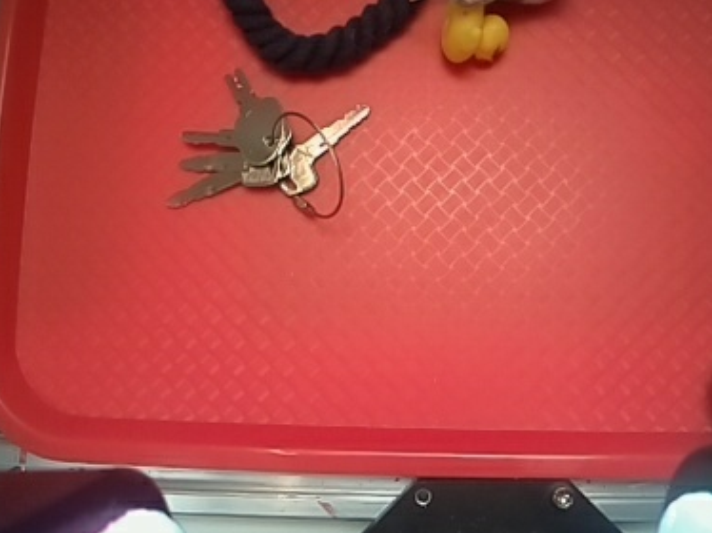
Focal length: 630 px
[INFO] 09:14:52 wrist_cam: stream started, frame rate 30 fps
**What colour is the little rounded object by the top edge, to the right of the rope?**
Yellow

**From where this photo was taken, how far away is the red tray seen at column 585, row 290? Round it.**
30 cm

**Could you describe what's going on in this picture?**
A bunch of keys on a ring lies on a textured tray, with part of a thick twisted rope and a small rounded plastic-looking object near the top edge. Most of the tray is empty. Parts of what looks like a gripper show at the bottom corners.

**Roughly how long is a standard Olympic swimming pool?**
50 metres

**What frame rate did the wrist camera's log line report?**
30 fps

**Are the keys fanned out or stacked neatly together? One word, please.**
Fanned

